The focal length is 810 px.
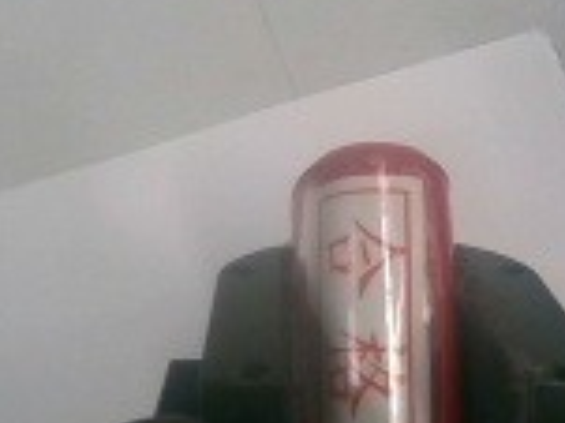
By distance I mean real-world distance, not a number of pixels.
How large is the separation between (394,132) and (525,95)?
1.00 inches

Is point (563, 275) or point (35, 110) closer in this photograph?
point (563, 275)

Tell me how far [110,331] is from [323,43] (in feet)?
0.23

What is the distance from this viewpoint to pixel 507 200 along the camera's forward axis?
141 mm

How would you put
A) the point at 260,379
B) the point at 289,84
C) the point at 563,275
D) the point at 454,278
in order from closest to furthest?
the point at 260,379
the point at 454,278
the point at 563,275
the point at 289,84

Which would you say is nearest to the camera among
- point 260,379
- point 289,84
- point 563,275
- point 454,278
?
point 260,379

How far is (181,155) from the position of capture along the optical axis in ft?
0.48

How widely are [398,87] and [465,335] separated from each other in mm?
70

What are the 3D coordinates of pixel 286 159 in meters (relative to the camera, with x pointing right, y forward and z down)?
(0.001, 0.146, -0.009)

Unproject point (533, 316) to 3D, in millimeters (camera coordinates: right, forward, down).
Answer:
(27, 86, 11)

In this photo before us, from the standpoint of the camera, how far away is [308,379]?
3.64 inches

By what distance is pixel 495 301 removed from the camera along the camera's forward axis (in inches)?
3.54

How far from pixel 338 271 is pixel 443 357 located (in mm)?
16

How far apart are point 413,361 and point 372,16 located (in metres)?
0.09

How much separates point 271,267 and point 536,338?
0.04 m

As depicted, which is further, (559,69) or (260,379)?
(559,69)

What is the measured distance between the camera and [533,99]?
0.15m

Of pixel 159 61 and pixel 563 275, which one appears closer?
pixel 563 275

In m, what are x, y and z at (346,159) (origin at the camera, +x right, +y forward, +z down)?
(0.008, 0.101, -0.006)

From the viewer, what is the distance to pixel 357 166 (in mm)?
99

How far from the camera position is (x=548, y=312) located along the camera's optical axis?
3.42 inches

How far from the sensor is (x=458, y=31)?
16.2 centimetres

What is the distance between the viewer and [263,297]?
0.09m
